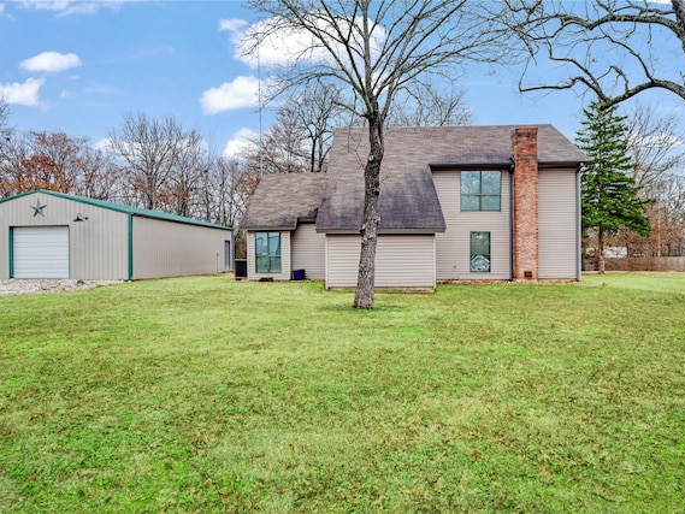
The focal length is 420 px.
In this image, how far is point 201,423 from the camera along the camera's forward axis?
10.6ft

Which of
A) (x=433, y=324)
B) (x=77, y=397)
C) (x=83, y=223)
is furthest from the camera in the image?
(x=83, y=223)

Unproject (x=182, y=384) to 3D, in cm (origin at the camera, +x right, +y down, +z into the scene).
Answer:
(-156, 124, 411)

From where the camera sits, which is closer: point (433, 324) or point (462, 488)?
point (462, 488)

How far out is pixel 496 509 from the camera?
2170 millimetres

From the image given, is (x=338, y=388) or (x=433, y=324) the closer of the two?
(x=338, y=388)

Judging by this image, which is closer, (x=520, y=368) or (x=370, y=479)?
(x=370, y=479)

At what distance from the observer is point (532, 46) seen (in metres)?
11.4

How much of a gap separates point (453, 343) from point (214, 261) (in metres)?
22.7

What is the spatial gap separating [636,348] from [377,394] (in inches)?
157

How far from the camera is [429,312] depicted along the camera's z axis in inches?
344

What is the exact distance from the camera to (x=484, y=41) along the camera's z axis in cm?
957

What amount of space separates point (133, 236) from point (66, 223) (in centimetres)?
279

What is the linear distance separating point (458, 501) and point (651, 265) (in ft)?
110

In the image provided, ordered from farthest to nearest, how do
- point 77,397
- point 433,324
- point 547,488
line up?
point 433,324, point 77,397, point 547,488

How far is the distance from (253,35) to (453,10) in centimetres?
456

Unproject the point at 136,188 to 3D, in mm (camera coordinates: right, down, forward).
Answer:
(-16050, -5354, 33022)

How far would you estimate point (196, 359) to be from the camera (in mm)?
5020

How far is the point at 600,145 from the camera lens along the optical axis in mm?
25404

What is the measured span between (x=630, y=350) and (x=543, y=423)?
123 inches

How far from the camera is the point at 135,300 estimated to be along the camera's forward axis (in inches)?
428

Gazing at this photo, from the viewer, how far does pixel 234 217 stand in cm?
3553

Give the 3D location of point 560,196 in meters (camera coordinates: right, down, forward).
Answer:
(8.35, -2.31, 16.11)
